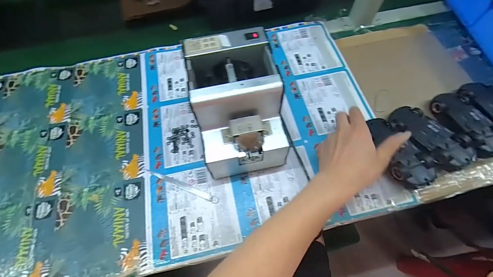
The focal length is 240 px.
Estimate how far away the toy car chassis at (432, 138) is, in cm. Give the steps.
Edge pixels: (396, 108), (467, 165)
Physical span across the view: about 15.7 cm
Span in the image = sqrt((467 - 396)^2 + (165 - 108)^2) = 91 px
Distance = focal length * physical span / span in the image = 240 * 15.7 / 91 = 41.4 cm
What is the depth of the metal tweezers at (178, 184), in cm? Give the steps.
Edge pixels: (146, 169), (218, 202)
Physical span across the view: about 13.4 cm
Span in the image = sqrt((218 - 146)^2 + (202 - 169)^2) = 79 px
Distance = focal length * physical span / span in the image = 240 * 13.4 / 79 = 40.7 cm
